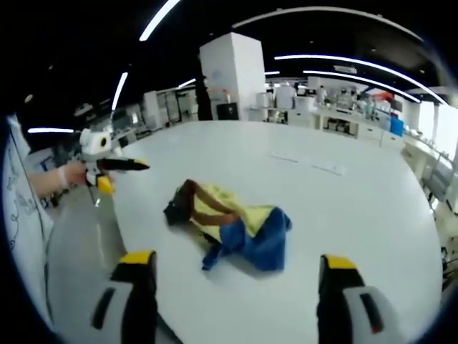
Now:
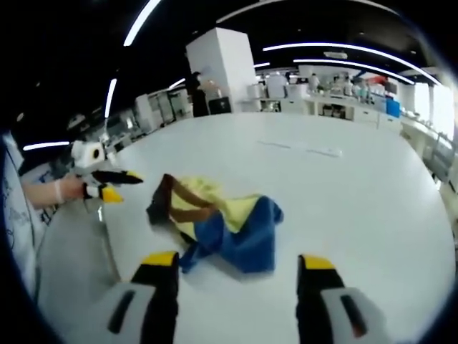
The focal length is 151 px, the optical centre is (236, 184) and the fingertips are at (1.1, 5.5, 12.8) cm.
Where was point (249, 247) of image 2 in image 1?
[266, 250]
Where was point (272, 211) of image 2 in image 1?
[284, 220]
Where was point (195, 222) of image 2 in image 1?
[220, 226]
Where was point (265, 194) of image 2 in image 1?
[277, 205]
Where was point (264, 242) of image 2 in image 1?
[278, 246]
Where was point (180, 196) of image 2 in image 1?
[204, 202]
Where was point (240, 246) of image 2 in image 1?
[257, 249]
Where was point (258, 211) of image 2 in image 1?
[273, 220]
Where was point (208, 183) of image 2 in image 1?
[223, 191]
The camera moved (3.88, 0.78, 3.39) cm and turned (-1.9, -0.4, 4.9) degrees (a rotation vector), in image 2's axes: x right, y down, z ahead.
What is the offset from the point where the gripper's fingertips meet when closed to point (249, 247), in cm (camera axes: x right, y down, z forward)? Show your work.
Match in image 1: (266, 250)
Lens distortion: too large to triangulate
Depth by eye ≈ 17.7 cm
Right of the camera ≈ 1.7 cm
Down from the camera ≈ 7.8 cm
From the fingertips = (right, down, depth) - fingertips = (1.7, 7.8, 17.7) - (1.1, 5.5, 12.8) = (0.6, 2.3, 4.9) cm
Between the fingers? no
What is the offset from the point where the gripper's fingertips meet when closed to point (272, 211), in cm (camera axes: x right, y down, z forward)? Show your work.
Match in image 1: (284, 220)
Lens distortion: too large to triangulate
Depth by eye ≈ 21.5 cm
Right of the camera ≈ 5.3 cm
Down from the camera ≈ 3.9 cm
From the fingertips = (right, down, depth) - fingertips = (5.3, 3.9, 21.5) - (1.1, 5.5, 12.8) = (4.2, -1.6, 8.7) cm
Between the fingers? no
